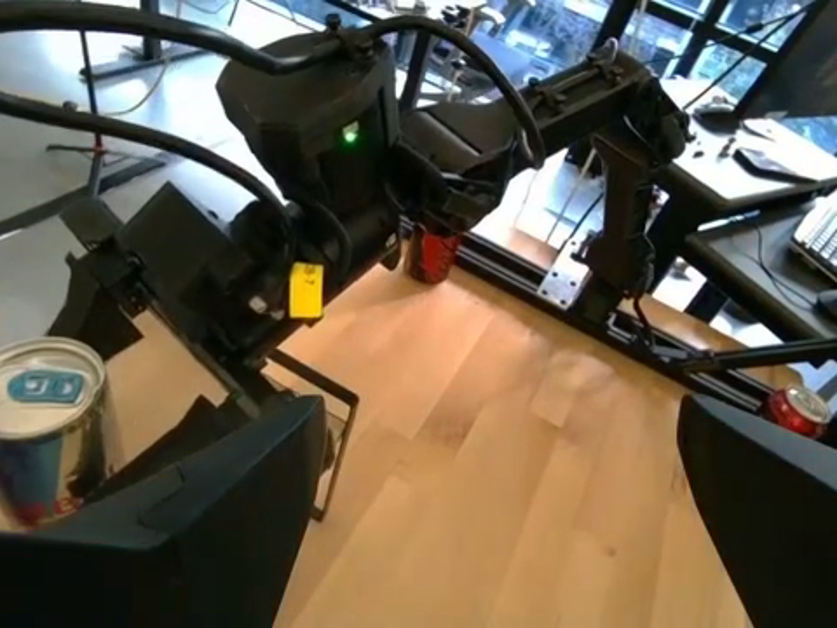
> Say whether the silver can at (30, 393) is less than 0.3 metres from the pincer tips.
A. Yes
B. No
A
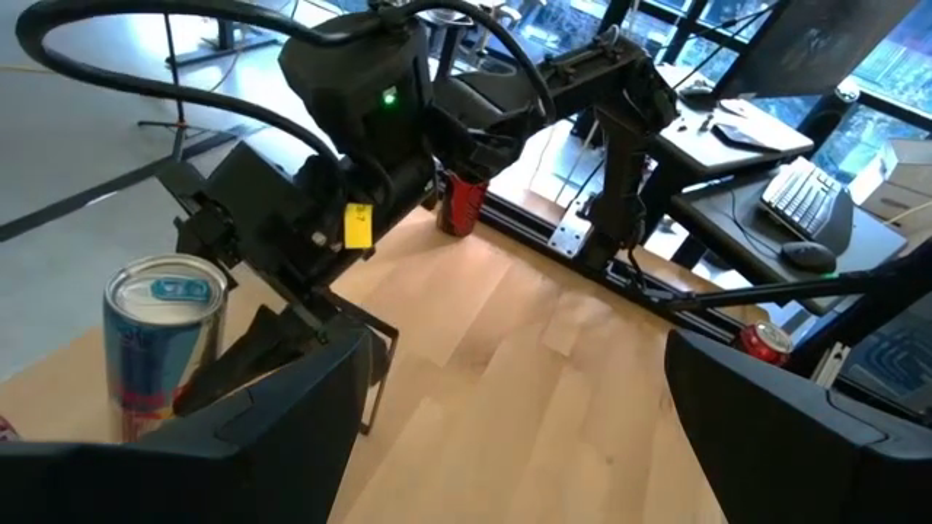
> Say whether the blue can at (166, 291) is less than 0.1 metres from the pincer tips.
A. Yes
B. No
B
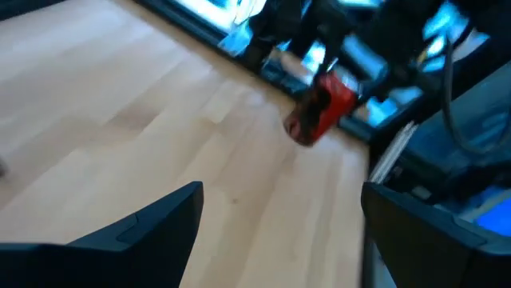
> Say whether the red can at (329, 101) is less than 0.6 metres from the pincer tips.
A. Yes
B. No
A
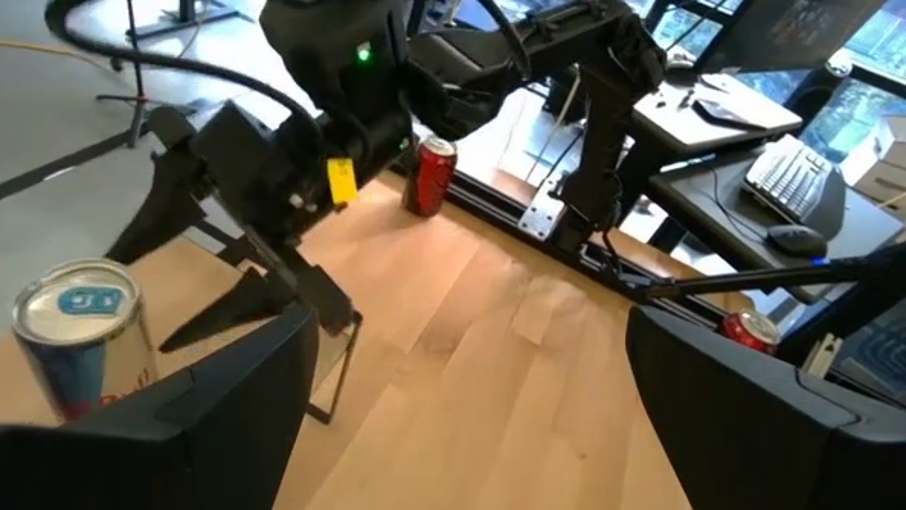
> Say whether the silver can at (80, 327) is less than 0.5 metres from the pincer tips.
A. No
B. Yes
B
